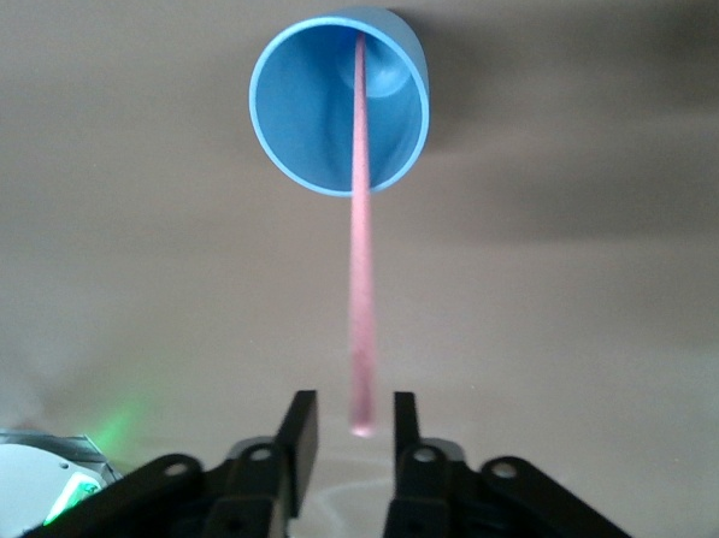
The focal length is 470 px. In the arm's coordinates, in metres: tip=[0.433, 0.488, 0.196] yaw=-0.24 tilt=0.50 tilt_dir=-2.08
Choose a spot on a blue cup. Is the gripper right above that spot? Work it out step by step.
Blue cup: pixel (301, 89)
Going straight down, the gripper lands at: (358, 418)
Offset right in the picture ≈ -0.051 m
Offset up in the picture ≈ 0.075 m
Picture right, in the arm's axes = (cos(yaw), sin(yaw)) = (cos(-0.24), sin(-0.24)) = (0.971, -0.238)
Picture up, in the arm's axes = (-sin(yaw), cos(yaw)) = (0.238, 0.971)
Move = offset right × picture right + offset up × picture up = -0.051 × (0.971, -0.238) + 0.075 × (0.238, 0.971) = (-0.032, 0.085) m
Goal = tip + move = (0.433, 0.488) + (-0.032, 0.085) = (0.401, 0.573) m
Distance to move = √((-0.032)² + 0.085²) = 0.091 m
Lined up (within 0.02 m)? 0.091 ≥ 0.02, so no
